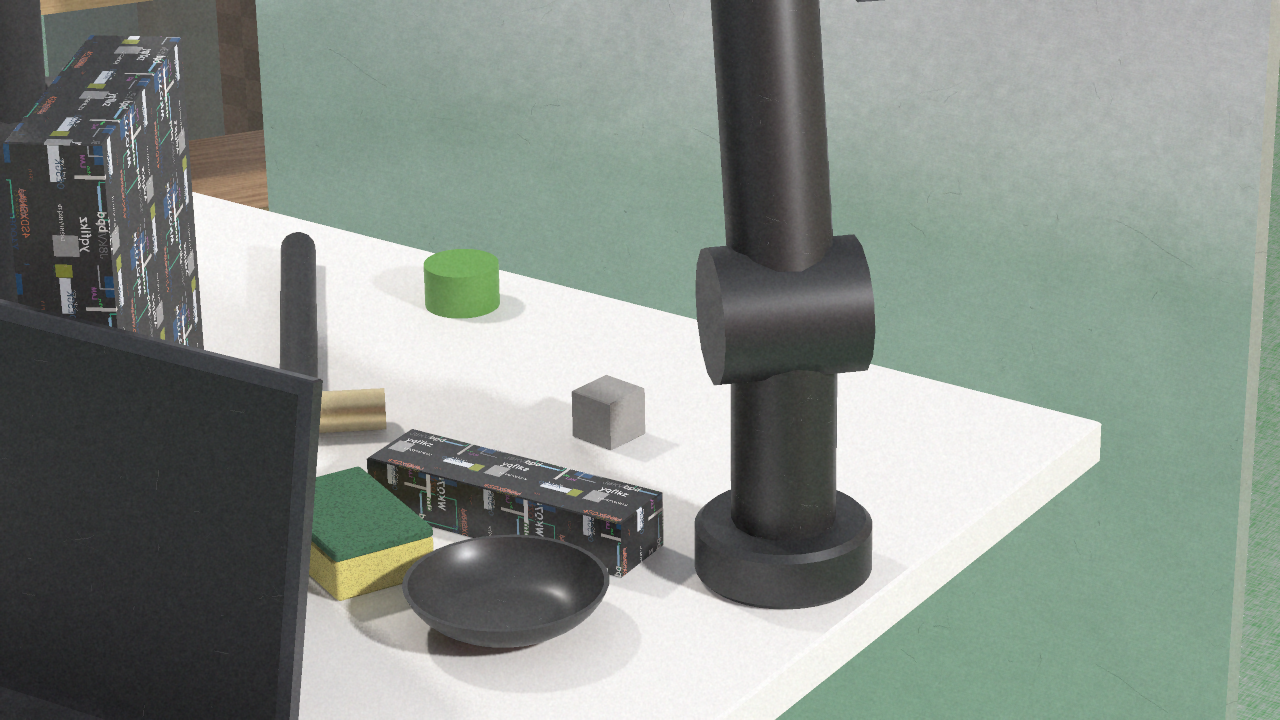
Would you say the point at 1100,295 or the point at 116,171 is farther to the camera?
the point at 1100,295

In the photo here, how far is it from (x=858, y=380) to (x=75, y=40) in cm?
148.1

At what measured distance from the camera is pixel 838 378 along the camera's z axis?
2.226 m

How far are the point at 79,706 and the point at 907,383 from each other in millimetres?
645

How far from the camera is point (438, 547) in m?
2.012

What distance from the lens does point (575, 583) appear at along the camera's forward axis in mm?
1942

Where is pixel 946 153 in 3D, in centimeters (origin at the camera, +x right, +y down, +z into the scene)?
(21.7, -14.7, 240.1)

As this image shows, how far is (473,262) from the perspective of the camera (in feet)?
7.669

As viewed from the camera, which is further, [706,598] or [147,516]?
[706,598]

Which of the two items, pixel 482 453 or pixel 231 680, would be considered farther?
pixel 482 453

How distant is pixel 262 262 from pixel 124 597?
666 mm

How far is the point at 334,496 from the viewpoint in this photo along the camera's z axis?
6.578 feet

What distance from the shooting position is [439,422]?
217.3 centimetres

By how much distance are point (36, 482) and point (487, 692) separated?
0.270 m

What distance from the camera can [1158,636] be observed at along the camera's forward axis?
8.014 ft

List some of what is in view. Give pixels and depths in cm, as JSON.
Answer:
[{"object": "cylinder", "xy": [461, 283], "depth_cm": 231.5}, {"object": "bowl", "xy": [506, 589], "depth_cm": 195.3}]

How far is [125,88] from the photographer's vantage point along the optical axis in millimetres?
1869

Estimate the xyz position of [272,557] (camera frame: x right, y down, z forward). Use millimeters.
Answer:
(-188, 101, 1732)
